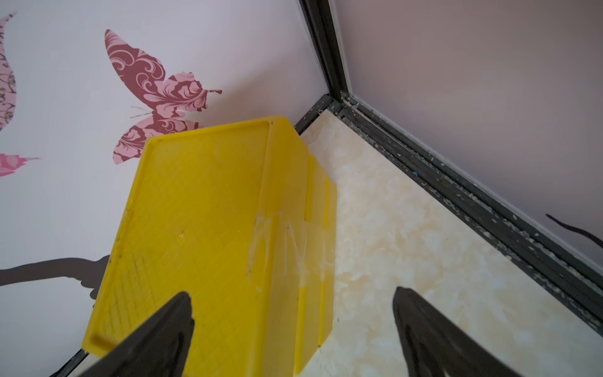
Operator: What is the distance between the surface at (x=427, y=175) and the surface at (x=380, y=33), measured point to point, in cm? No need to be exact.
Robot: roughly 21 cm
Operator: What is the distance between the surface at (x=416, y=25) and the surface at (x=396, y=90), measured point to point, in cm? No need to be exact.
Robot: roughly 11 cm
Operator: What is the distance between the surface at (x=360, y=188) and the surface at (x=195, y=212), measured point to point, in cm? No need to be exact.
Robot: roughly 27 cm
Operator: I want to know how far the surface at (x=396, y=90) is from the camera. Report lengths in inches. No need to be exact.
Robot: roughly 14 in
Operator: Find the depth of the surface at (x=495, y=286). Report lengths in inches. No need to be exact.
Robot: roughly 10 in
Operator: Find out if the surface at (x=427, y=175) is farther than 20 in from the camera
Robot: no
